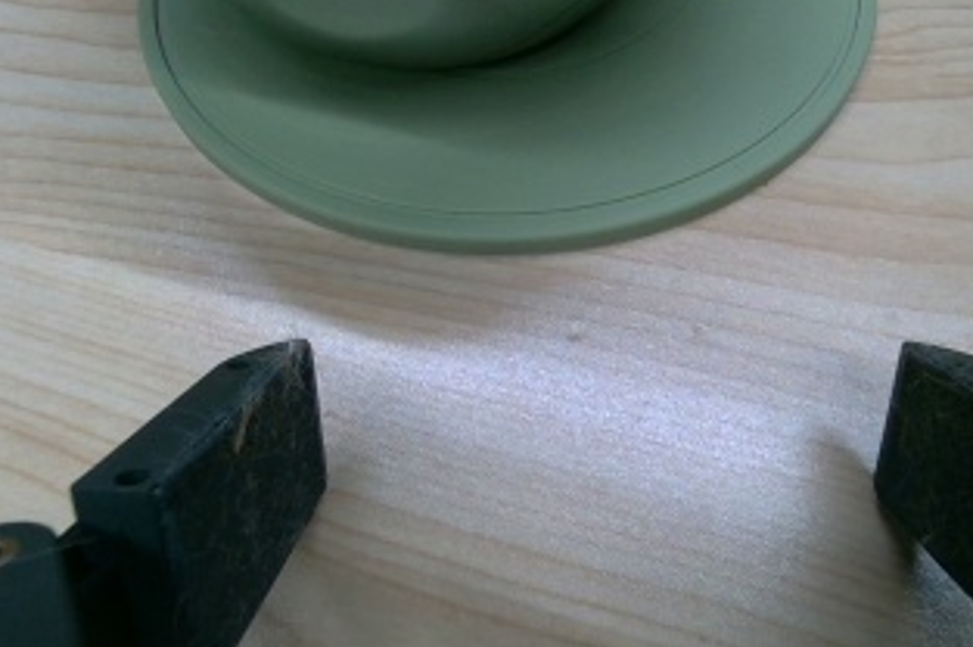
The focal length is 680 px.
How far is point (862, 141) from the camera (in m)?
0.131
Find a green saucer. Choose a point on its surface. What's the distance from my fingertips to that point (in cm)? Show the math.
Where the fingertips would meet: at (596, 393), depth ≈ 11.2 cm
Green saucer: at (564, 147), depth ≈ 12.4 cm
Forward = object depth - fingertip depth = 12.4 - 11.2 = 1.2 cm
Right of the fingertips ≈ -0.5 cm
Down from the fingertips ≈ -4.4 cm
Total distance = √(forward² + right² + down²) = √(1.2² + (-0.5)² + (-4.4)²) = 4.6 cm
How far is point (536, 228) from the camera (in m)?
0.117
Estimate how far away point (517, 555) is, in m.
0.095
